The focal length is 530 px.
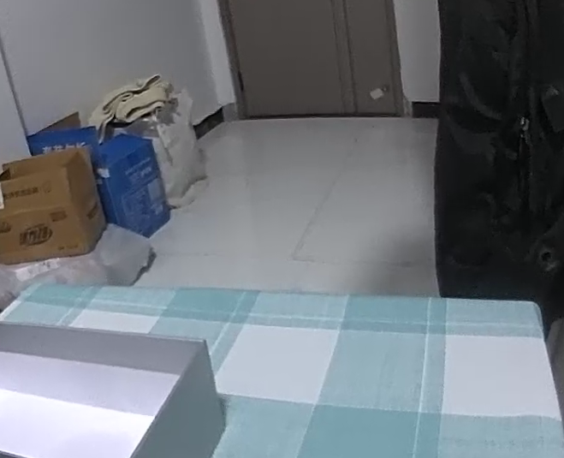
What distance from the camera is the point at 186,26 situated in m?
2.317

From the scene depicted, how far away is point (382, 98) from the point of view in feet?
8.149

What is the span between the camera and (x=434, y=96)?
7.846ft

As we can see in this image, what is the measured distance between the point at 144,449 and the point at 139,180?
1.338 m

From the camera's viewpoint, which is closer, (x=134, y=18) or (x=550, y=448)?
(x=550, y=448)

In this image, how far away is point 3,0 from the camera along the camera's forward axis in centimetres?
125.3

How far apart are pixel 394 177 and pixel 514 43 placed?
1.407 meters

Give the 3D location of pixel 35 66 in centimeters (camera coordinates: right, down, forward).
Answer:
(-71.1, -51.3, 140.7)

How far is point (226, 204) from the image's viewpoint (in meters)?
1.695

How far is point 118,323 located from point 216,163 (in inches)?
68.76

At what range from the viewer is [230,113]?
272.2cm

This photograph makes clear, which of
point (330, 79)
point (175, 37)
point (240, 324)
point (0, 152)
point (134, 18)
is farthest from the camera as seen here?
point (330, 79)

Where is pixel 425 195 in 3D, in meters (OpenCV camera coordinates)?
(0.451, -0.113, 1.618)

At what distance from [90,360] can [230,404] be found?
0.289ft

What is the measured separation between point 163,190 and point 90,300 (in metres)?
1.204

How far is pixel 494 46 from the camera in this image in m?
0.393

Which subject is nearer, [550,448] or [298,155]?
[550,448]

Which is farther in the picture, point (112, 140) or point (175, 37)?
point (175, 37)

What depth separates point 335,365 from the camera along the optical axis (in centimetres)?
32.6

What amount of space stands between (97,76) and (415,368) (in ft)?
5.516

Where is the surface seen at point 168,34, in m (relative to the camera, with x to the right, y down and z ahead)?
(-0.466, -0.861, 2.160)

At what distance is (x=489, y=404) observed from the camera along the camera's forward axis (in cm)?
27.4

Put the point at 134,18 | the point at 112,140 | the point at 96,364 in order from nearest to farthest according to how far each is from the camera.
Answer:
the point at 96,364 < the point at 112,140 < the point at 134,18
